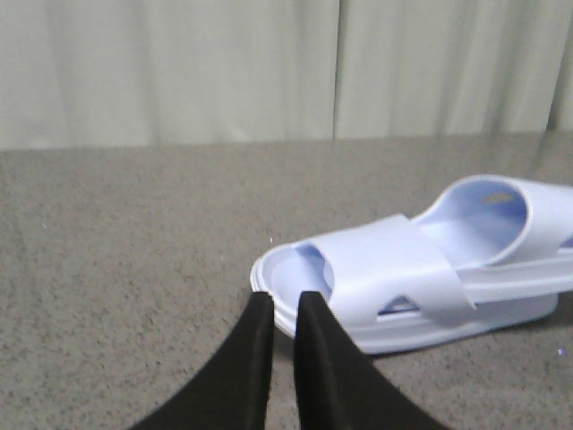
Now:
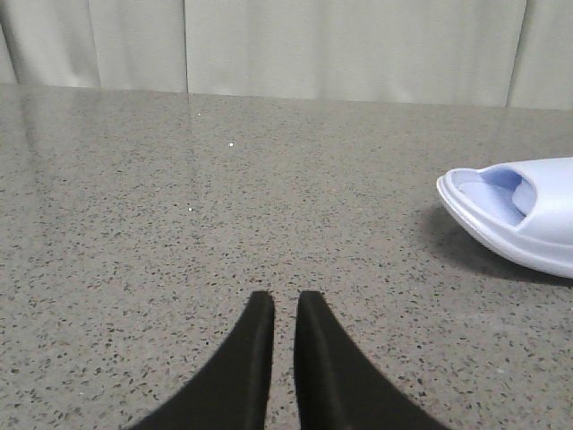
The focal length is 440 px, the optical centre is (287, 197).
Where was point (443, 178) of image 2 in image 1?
[256, 270]
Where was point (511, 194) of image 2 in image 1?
[322, 267]
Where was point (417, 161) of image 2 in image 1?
[248, 221]
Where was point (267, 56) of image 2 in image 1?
[86, 106]
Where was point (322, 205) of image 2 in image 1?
[146, 301]
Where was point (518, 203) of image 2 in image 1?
[327, 279]
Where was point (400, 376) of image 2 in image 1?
out of view
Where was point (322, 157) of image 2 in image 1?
[151, 229]
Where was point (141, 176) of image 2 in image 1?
out of view
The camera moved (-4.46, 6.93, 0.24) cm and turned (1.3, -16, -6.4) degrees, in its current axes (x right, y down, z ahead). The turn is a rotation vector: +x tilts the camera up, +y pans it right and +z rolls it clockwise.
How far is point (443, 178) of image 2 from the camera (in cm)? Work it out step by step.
Match in image 1: (256, 270)
Lens distortion: small
Corrected for the turn = (256, 270) rotated by (-1.3, 16, 6.4) degrees = (371, 285)
Disparity in y = 285 − 178 = 107 px
Pixels from centre = 285 − 197 = 88 px
Depth = (focal length × move down − pixels from centre × move ahead) / disparity = (440 × 6.93 − 88 × 0.24) / 107 = (3049.2 − 21.12) / 107 = 3028.08 / 107 = 28.3 cm
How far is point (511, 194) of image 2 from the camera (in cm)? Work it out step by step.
Match in image 1: (322, 267)
Lens distortion: small
Corrected for the turn = (322, 267) rotated by (-1.3, 16, 6.4) degrees = (443, 293)
Disparity in y = 293 − 194 = 99 px
Pixels from centre = 293 − 197 = 96 px
Depth = (focal length × move down − pixels from centre × move ahead) / disparity = (440 × 6.93 − 96 × 0.24) / 99 = (3049.2 − 23.04) / 99 = 3026.16 / 99 = 30.6 cm
